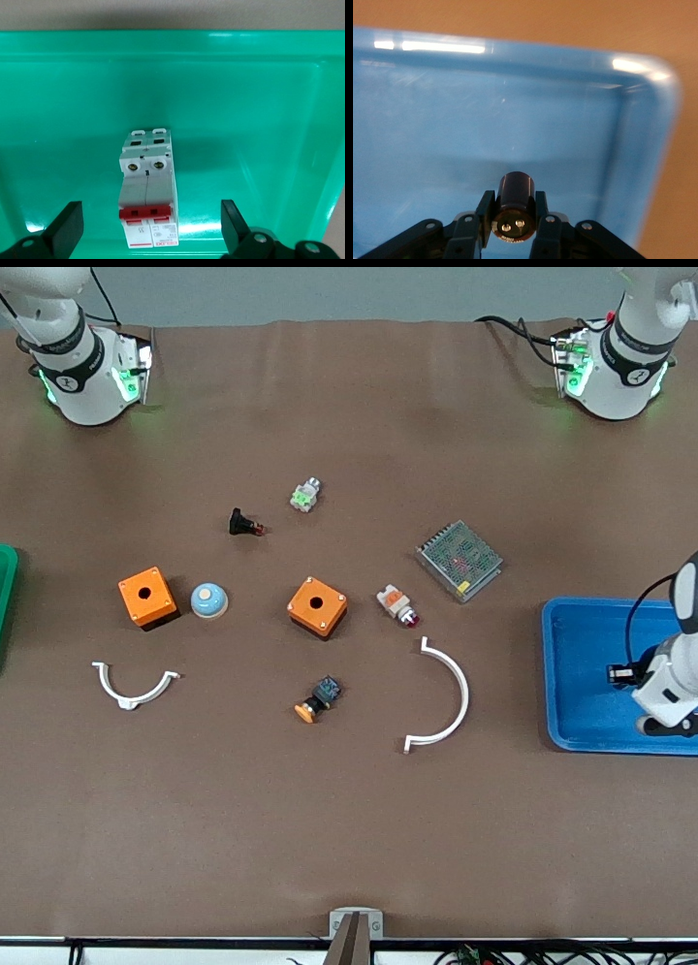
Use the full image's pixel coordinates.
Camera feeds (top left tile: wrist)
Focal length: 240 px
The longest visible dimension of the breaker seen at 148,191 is 86 millimeters.
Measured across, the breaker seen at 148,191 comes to 37 millimeters.
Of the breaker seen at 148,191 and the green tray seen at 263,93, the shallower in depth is the breaker.
